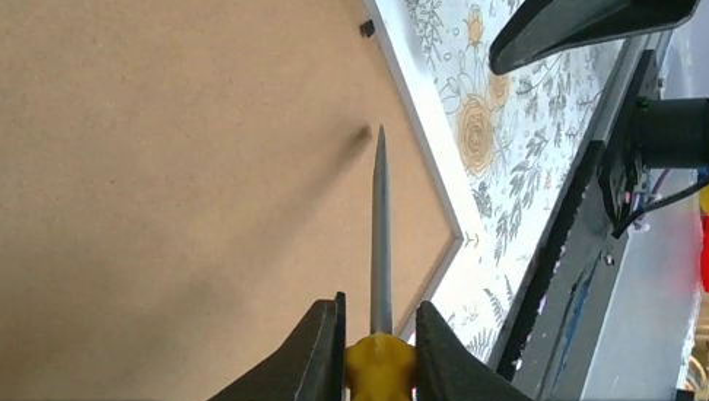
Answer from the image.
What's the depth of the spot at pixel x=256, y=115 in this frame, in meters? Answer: 0.172 m
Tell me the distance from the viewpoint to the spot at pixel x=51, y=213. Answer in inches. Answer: 5.0 in
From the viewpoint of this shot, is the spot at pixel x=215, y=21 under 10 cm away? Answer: No
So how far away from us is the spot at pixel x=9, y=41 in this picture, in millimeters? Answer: 122 mm
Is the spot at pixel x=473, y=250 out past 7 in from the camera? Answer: Yes
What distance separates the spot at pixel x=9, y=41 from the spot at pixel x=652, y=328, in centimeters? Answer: 72.0 cm
